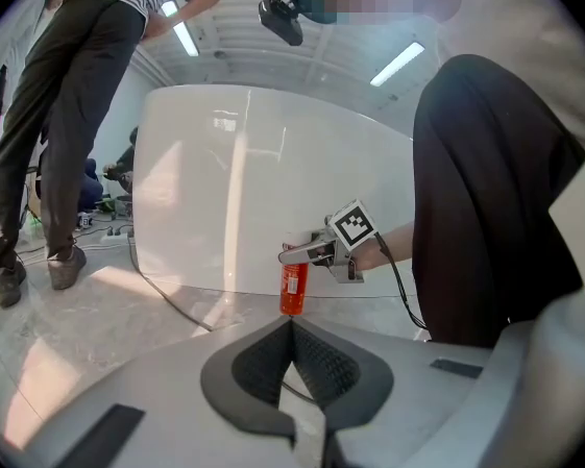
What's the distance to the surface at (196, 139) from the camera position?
13.0 inches from the camera.
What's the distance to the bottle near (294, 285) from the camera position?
13.3 inches from the camera.
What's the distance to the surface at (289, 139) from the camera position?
14.7 inches from the camera.
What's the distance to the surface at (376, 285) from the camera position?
21.2 inches from the camera.
